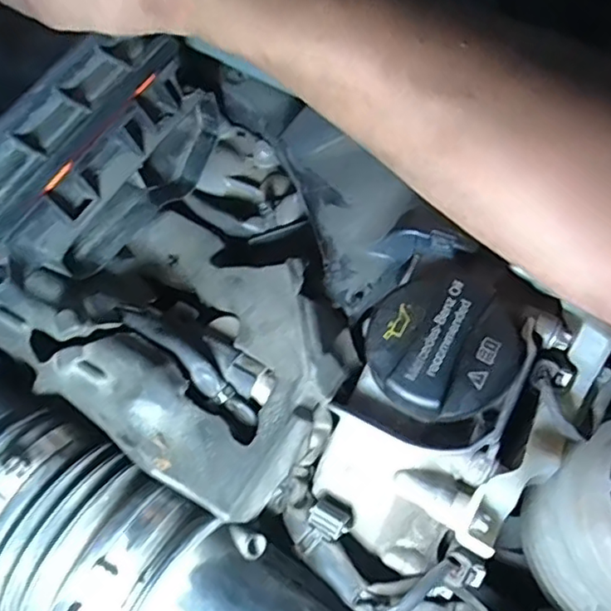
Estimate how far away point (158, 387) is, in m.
0.249
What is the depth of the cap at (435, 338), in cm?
24.2
